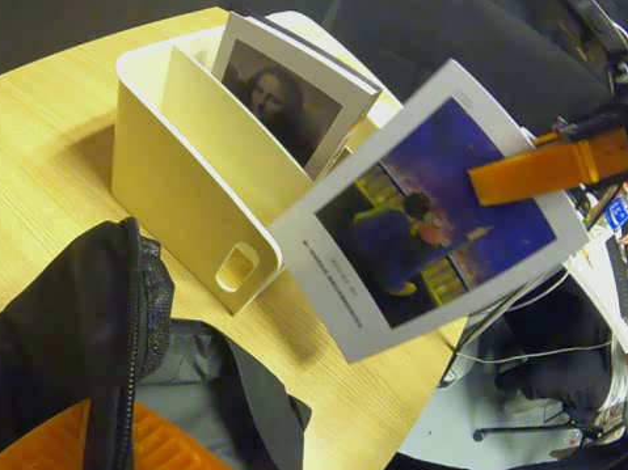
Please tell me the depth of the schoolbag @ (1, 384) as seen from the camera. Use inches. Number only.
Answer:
9.3
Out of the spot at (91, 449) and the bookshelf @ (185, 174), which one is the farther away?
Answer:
bookshelf @ (185, 174)
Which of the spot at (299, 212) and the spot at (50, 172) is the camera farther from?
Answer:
spot at (50, 172)
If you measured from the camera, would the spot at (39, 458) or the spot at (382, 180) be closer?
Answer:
spot at (39, 458)
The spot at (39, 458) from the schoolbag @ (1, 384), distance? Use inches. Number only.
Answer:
9.4
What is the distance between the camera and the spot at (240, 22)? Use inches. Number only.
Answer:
14.3
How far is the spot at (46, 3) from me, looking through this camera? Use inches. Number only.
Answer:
16.4
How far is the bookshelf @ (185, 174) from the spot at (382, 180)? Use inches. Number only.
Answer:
6.5
